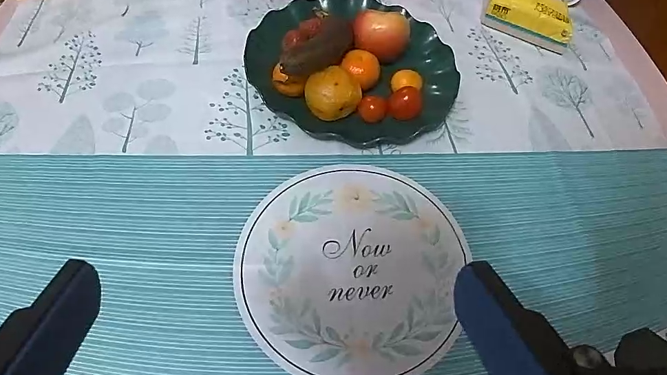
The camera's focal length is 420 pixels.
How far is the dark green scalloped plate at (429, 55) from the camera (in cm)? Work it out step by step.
True span ≈ 24.0 cm
Edge pixels: (246, 44), (457, 94)
Span in the image = √((457 − 246)² + (94 − 44)²) = 217 px
Depth = focal length × true span ÷ span in the image = 420 × 24.0 ÷ 217 = 46.5 cm
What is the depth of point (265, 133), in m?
0.422
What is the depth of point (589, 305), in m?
0.293
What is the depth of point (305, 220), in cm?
36.3
